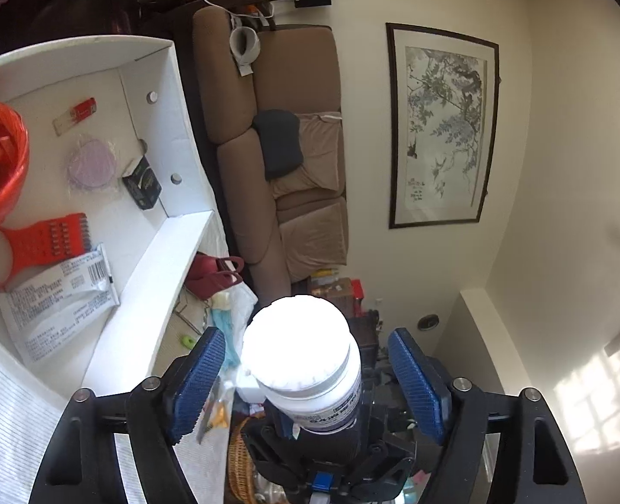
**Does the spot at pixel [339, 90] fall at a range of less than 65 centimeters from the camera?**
nope

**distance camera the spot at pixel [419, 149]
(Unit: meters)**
~1.891 meters

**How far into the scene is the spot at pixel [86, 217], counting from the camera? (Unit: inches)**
~9.4 inches

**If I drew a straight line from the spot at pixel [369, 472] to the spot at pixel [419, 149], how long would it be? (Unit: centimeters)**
~216.8 centimeters

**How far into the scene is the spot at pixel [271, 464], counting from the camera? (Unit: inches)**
~7.0 inches

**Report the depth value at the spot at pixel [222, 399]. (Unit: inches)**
~22.6 inches

